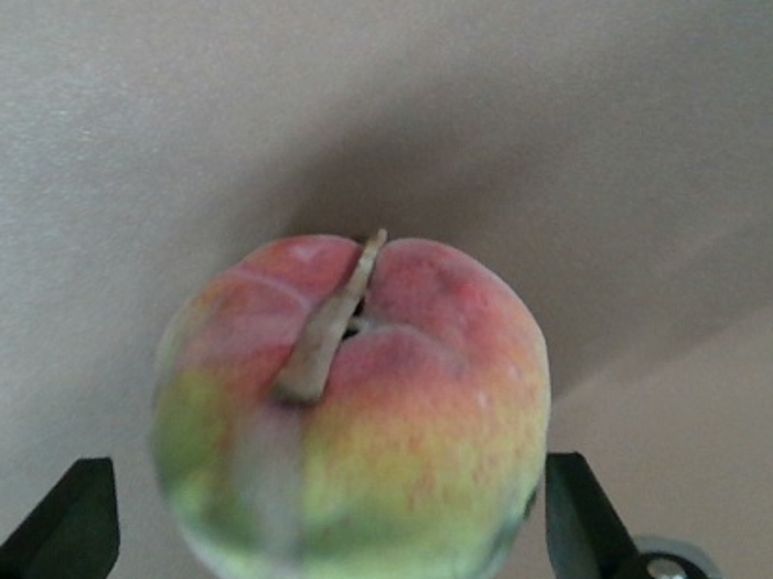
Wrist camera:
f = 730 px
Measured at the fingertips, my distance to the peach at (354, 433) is 5.0 cm.
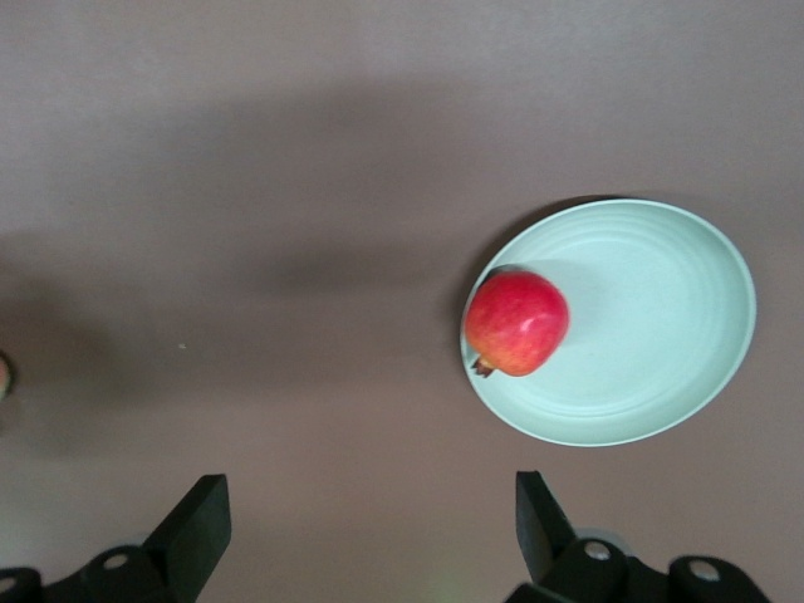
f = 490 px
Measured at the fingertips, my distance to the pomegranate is 20.2 cm.
